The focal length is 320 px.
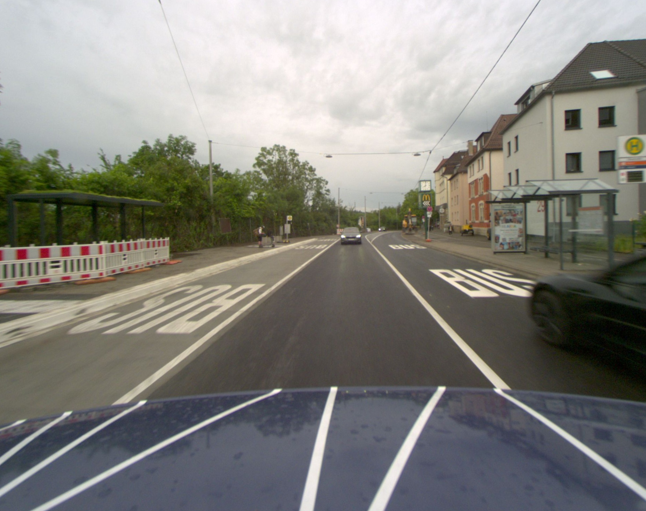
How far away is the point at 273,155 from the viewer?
46750mm

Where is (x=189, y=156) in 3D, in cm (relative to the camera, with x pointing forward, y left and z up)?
(3308, 1386, 1037)

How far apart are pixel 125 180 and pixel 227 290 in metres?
10.9

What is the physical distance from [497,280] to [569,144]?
17.2 meters

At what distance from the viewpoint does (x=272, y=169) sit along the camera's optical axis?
47.6 meters

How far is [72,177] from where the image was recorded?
633 inches

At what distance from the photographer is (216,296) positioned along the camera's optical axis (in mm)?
8099

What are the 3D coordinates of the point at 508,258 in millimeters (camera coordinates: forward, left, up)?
(12879, -7639, -127)

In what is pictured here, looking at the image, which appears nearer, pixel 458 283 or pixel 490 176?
pixel 458 283

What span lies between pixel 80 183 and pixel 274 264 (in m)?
9.59

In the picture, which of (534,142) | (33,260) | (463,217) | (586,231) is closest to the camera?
(33,260)

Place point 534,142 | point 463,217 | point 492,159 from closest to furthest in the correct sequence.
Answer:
point 534,142 → point 492,159 → point 463,217

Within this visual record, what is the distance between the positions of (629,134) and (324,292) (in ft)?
77.5

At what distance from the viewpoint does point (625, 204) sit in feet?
63.2

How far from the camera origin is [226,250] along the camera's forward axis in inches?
863

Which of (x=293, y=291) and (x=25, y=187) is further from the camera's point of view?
(x=25, y=187)

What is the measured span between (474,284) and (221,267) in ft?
29.8

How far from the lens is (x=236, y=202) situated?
27.6 metres

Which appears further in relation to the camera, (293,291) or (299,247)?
(299,247)

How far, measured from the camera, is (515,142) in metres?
26.1

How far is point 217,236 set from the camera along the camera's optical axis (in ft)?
80.8

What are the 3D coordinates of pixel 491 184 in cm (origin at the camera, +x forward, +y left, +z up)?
(3448, -1886, 789)

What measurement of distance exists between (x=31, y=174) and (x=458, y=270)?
1469 centimetres
